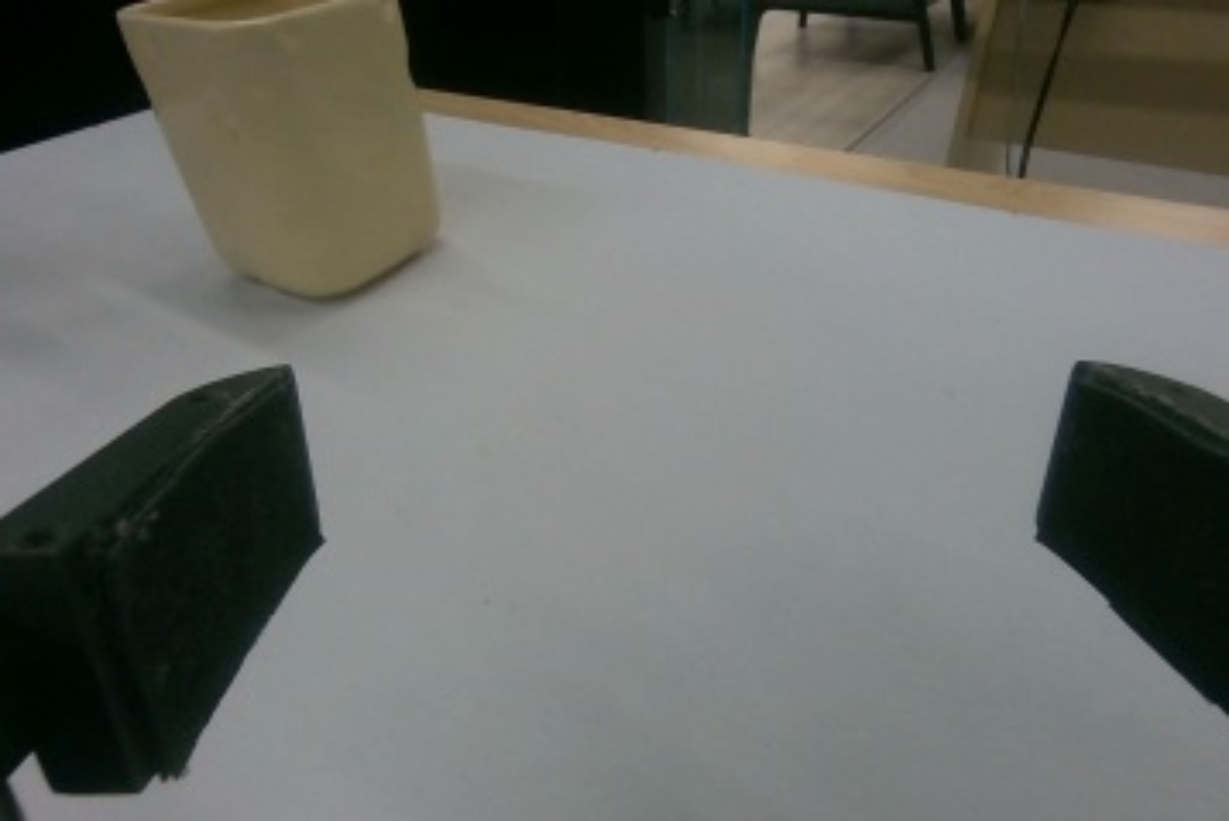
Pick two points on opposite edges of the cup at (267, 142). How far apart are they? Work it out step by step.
Real span: about 9.9 cm
Edge pixels: (177, 162), (419, 111)
Span in the image = sqrt((419 - 177)^2 + (162 - 111)^2) = 247 px
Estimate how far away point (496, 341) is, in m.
0.29
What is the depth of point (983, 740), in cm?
15.9
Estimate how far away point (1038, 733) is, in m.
0.16
